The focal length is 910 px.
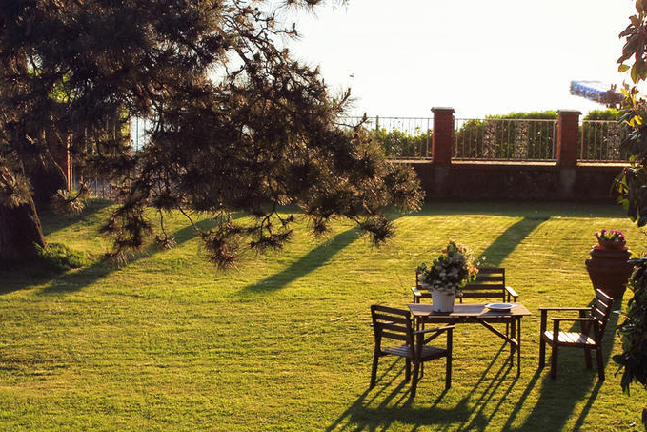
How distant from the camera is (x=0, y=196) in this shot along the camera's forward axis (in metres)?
7.37

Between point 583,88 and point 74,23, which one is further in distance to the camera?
point 583,88

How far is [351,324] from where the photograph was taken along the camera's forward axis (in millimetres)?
12837

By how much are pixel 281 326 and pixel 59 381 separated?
10.7 ft

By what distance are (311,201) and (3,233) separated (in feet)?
37.1

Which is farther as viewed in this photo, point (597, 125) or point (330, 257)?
point (597, 125)

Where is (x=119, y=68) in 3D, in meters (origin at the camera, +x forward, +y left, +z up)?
(5.26, 1.17, 0.85)

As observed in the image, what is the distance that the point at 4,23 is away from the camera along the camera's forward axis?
551cm

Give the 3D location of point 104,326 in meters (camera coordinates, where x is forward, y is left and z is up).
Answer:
(13.22, 3.17, -1.60)

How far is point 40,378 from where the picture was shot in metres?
11.1

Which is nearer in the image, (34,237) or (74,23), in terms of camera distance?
(74,23)

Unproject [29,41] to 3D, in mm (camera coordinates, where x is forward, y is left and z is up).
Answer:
(5414, 1736, 1028)

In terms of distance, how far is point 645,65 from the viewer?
14.9ft

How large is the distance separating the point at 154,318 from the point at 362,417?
517cm

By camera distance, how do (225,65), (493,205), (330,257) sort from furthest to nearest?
(493,205)
(330,257)
(225,65)

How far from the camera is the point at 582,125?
895 inches

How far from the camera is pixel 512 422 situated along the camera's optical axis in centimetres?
899

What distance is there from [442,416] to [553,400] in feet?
4.27

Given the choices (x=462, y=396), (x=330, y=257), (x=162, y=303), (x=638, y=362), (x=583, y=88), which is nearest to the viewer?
(x=638, y=362)

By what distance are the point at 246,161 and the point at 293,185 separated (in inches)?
17.3

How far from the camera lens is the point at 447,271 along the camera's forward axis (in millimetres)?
10133

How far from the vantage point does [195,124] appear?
5733 millimetres

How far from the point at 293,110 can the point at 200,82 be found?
28.1 inches
